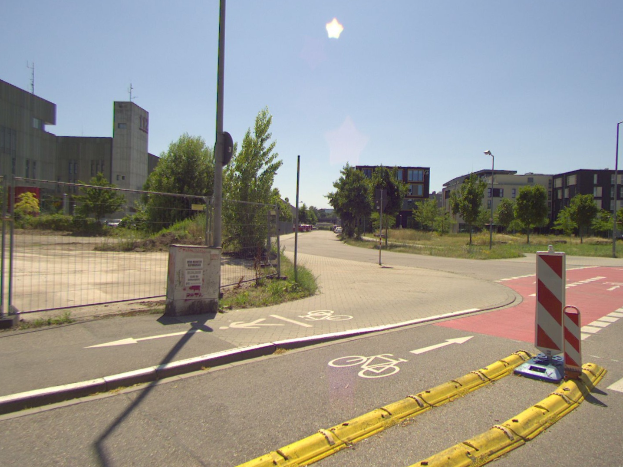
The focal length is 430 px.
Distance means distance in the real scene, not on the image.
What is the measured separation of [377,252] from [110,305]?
1948cm

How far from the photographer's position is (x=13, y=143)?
246 ft

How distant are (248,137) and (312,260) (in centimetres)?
604

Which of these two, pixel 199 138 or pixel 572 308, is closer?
pixel 572 308

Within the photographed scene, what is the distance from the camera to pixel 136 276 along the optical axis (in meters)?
12.0

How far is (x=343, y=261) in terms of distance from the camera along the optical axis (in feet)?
64.2

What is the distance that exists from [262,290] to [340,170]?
4721 cm

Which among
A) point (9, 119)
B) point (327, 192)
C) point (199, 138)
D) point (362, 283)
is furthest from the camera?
point (9, 119)

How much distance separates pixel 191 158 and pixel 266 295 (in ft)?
99.9

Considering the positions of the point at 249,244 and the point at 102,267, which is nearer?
the point at 102,267

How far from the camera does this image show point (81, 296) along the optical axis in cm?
848

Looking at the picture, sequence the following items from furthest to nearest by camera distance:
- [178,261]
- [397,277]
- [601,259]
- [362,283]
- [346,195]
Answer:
1. [346,195]
2. [601,259]
3. [397,277]
4. [362,283]
5. [178,261]

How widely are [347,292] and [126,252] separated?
13.3 m

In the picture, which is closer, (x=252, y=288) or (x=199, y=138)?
(x=252, y=288)

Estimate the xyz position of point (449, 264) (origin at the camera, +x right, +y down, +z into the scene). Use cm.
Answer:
(612, 131, 1913)

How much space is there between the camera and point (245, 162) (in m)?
19.6

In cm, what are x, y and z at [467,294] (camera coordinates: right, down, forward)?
(381, 142, 1054)

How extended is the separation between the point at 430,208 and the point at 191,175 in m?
44.3

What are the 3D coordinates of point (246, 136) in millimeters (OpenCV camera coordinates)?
(-2904, -4149, 19190)

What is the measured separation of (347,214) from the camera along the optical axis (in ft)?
177

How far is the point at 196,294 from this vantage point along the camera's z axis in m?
6.95

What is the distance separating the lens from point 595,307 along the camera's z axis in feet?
29.1

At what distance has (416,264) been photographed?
1895 cm
